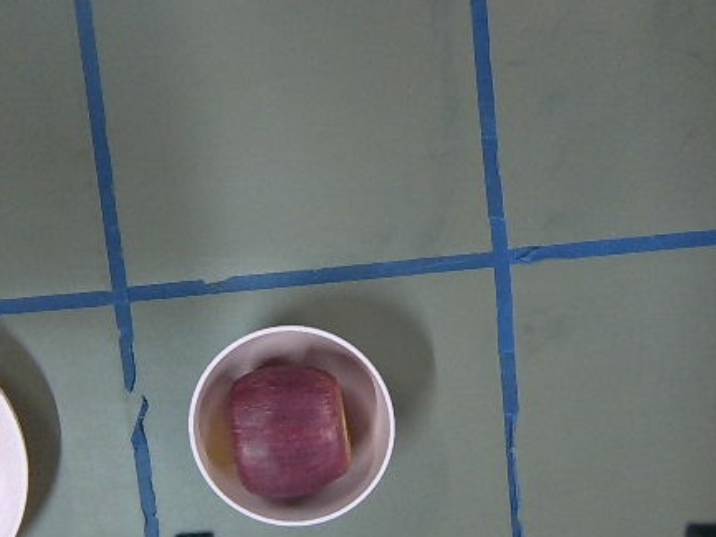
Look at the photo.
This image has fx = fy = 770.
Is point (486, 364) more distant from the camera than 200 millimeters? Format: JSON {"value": true}
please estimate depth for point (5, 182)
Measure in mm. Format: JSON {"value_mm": 490}
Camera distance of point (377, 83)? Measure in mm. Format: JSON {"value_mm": 472}
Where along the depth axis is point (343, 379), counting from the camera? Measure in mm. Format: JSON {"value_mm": 477}
